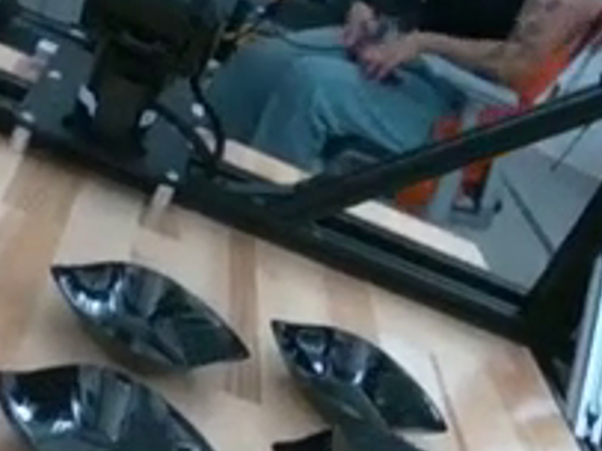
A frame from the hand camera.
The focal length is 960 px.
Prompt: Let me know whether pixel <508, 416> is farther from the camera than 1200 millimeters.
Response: nope

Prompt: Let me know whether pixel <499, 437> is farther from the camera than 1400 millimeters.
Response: nope

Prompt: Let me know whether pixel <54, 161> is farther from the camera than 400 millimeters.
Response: yep

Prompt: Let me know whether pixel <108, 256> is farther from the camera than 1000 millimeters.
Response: nope

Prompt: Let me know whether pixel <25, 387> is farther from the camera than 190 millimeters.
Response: yep

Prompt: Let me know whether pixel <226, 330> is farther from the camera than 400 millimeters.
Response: yep

